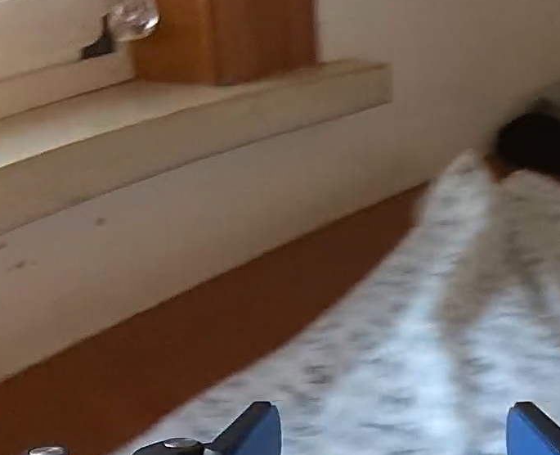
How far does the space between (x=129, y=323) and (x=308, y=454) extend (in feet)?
0.50

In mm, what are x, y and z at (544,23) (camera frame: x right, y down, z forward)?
(268, -218, 570)

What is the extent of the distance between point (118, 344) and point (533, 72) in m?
0.49

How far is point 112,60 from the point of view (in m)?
0.40

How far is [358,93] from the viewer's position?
37.5 cm

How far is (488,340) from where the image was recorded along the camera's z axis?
247 mm

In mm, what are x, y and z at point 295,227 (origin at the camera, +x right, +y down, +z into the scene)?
(10, 0, 416)

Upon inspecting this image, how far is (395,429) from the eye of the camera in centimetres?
21.0

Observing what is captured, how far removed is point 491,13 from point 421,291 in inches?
13.00

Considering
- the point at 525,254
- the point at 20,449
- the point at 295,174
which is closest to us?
the point at 20,449

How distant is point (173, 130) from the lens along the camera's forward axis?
295mm

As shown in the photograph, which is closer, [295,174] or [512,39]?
[295,174]

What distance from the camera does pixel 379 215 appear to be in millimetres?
433

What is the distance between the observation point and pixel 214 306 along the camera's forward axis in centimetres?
33.4

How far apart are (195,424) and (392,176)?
29.5 centimetres

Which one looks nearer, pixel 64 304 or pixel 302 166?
pixel 64 304

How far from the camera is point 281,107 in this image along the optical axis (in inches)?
13.24

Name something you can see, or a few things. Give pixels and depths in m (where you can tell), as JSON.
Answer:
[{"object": "wooden table", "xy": [70, 403], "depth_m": 0.265}, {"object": "window sill", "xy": [53, 149]}, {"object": "white patterned garment", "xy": [544, 328], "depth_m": 0.251}]
